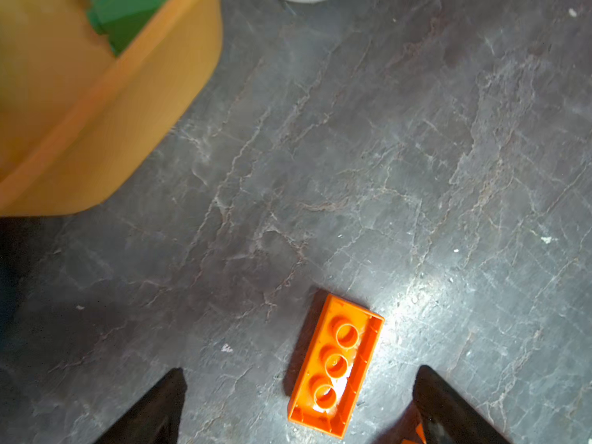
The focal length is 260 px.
For pointing at the green block at (119,18), the required shift in the wrist image is up.
From the fingertips, the distance to the orange plate at (347,330) comes to 0.06 m.
Measured sideways from the fingers, the position of the green block at (119,18) is 0.07 m to the left.
In the pointing direction, the distance still to close between the jaws and the green block at (119,18) is 0.08 m.
